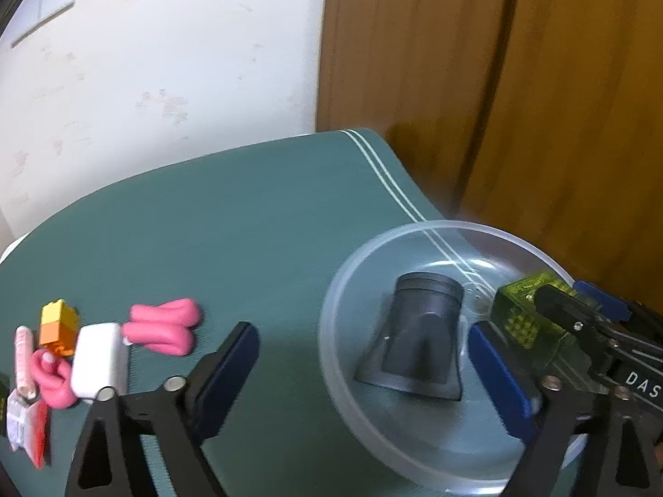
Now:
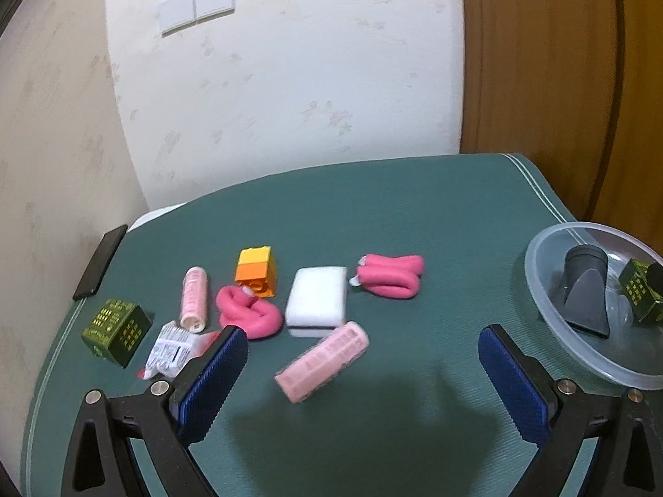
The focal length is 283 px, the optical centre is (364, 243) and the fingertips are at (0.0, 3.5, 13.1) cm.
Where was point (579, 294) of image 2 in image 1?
[405, 350]
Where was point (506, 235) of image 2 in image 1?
[324, 248]
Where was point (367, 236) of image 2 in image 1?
[167, 266]
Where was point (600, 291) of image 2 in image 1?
[442, 342]
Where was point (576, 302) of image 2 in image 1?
[400, 362]
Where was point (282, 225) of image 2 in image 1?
[91, 260]
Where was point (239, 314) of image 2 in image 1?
[46, 383]
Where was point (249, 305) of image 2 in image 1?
[53, 371]
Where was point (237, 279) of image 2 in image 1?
[42, 343]
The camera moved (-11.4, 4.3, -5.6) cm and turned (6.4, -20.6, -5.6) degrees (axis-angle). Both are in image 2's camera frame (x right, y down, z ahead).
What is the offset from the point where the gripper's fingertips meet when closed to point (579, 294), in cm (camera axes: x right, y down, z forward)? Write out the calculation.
In image 1: (405, 350)
Lens distortion: large, but it mostly cancels out here
Without the rotation = (405, 350) rotated by (-6.4, 20.6, 5.6) degrees = (510, 414)
Parallax in y = 414 - 294 = 120 px
Pixels from centre = 414 - 243 = 171 px
Depth = (focal length × move down - pixels from centre × move ahead) / parallax = (283 × 4.3 - 171 × (-5.6)) / 120 = (1216.9 - (-957.6)) / 120 = 2174.5 / 120 = 18.1 cm
Right of the camera ≈ 17.7 cm
Down from the camera ≈ 4.2 cm
From the fingertips = (right, down, depth) - fingertips = (17.7, 4.2, 18.1) - (0.0, 3.5, 13.1) = (17.7, 0.7, 5.0) cm
Between the fingers? no
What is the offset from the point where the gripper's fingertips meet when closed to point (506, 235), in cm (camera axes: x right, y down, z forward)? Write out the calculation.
In image 1: (324, 248)
Lens distortion: too large to triangulate
Depth by eye ≈ 30.4 cm
Right of the camera ≈ 16.6 cm
Down from the camera ≈ -0.9 cm
From the fingertips = (right, down, depth) - fingertips = (16.6, -0.9, 30.4) - (0.0, 3.5, 13.1) = (16.6, -4.4, 17.3) cm
Between the fingers? no
